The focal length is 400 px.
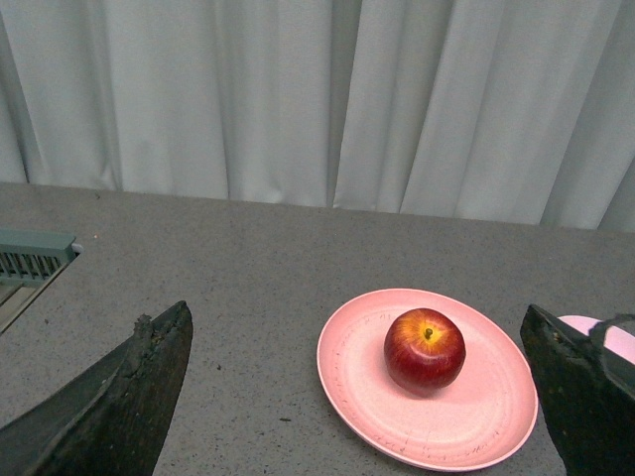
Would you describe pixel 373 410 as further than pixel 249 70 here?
No

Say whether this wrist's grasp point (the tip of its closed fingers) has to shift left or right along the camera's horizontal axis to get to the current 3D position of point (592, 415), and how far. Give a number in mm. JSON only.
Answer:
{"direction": "right", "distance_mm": 43}

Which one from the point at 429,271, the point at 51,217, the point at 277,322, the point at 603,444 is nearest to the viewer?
the point at 603,444

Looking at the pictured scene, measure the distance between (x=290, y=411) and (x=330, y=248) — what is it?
0.297 m

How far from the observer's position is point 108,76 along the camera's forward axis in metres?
0.655

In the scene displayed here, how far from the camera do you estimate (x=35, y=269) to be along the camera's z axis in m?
0.624

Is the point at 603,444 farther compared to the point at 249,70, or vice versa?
the point at 249,70

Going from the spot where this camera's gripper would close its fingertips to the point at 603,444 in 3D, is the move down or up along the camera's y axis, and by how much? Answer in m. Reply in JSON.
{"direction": "down", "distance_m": 0.020}

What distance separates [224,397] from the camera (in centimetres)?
40.1

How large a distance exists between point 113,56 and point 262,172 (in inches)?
11.82

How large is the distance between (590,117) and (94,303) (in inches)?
31.87

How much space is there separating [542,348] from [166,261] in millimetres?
568

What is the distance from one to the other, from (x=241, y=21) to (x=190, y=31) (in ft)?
0.263

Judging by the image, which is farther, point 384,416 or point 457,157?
point 457,157

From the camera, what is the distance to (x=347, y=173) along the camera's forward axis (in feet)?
2.326

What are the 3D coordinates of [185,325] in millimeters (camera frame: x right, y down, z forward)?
(-31, 19, 94)

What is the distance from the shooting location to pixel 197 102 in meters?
0.665

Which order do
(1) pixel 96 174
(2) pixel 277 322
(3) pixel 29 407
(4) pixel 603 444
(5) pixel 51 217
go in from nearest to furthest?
(4) pixel 603 444 < (3) pixel 29 407 < (2) pixel 277 322 < (5) pixel 51 217 < (1) pixel 96 174

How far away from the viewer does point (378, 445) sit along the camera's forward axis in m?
0.336

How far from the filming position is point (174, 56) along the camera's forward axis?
626mm

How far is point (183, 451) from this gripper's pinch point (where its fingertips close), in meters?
0.328

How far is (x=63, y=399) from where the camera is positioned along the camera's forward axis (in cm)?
6.6

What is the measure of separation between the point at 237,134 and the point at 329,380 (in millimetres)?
474

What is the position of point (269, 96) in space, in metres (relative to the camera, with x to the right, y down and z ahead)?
(-0.079, -0.244, 0.653)

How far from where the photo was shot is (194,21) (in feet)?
1.954

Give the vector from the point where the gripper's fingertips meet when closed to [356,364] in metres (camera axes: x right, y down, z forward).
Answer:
(0.033, 0.114, 0.333)

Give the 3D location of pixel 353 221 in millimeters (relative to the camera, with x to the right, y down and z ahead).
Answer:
(66, -40, 713)
